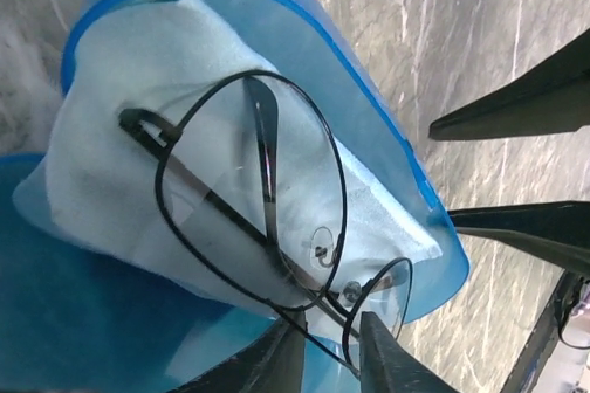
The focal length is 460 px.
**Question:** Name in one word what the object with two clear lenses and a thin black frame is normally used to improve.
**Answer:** Vision

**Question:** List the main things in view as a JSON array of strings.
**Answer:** ["eyeglasses", "cloth", "blue translucent case", "marbled surface", "black gripper fingers"]

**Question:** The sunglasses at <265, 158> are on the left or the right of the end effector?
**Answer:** Left

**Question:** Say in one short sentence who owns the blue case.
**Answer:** The photo can't show who owns the blue case.

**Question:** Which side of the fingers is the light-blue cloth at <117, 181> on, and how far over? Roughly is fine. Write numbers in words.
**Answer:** Forty-two millimetres left

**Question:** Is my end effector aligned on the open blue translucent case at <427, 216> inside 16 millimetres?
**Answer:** No

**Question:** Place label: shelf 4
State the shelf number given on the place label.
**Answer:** Shelf 4

